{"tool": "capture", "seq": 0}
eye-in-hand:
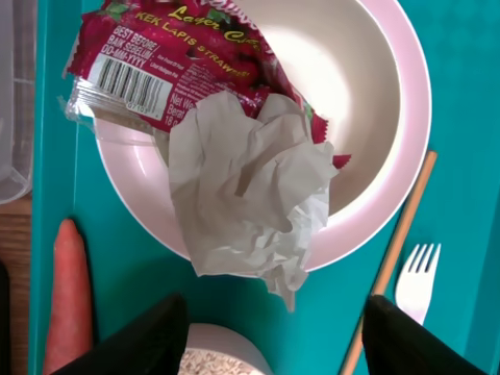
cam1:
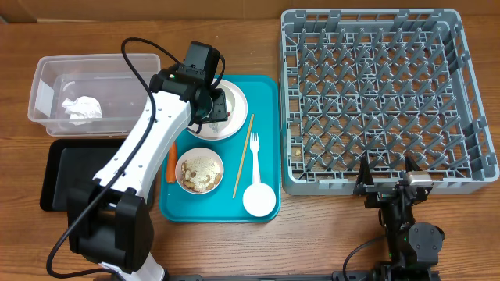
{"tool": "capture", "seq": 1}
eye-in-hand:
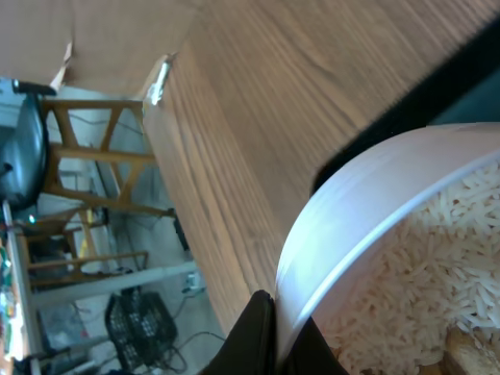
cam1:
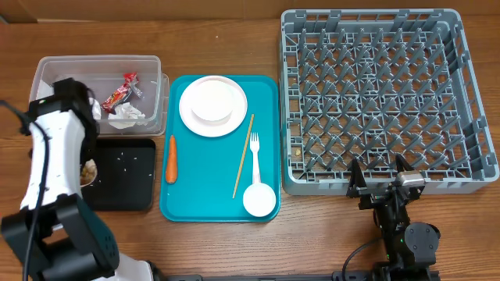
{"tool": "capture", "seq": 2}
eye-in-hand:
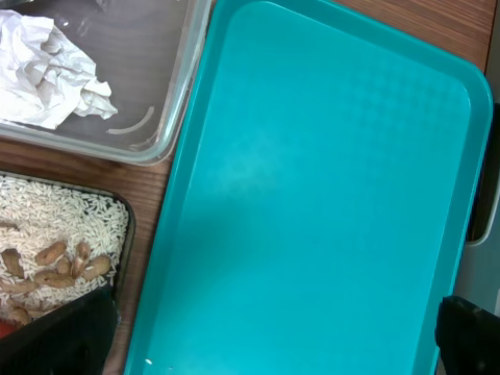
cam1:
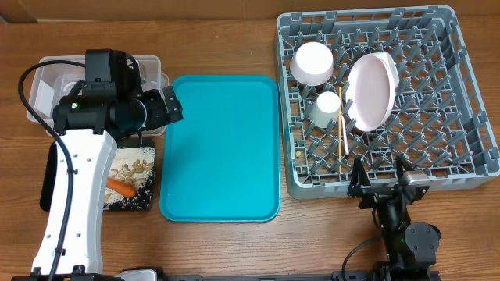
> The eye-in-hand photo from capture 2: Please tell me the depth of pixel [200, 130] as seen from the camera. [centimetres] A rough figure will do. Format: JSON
{"estimate_cm": 29}
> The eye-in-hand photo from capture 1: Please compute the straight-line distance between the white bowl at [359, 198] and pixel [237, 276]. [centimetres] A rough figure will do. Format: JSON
{"estimate_cm": 29}
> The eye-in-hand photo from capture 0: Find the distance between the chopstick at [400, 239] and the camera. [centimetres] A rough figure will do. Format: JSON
{"estimate_cm": 21}
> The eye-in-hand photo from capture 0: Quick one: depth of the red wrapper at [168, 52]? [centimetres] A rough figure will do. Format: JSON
{"estimate_cm": 13}
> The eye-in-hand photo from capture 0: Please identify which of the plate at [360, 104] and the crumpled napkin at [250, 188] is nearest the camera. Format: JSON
{"estimate": "crumpled napkin"}
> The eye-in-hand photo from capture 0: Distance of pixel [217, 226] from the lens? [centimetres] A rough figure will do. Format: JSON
{"estimate_cm": 14}
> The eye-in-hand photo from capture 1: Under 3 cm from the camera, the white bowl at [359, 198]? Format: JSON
{"estimate": false}
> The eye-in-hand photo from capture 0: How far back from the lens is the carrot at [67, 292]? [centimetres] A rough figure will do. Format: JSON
{"estimate_cm": 20}
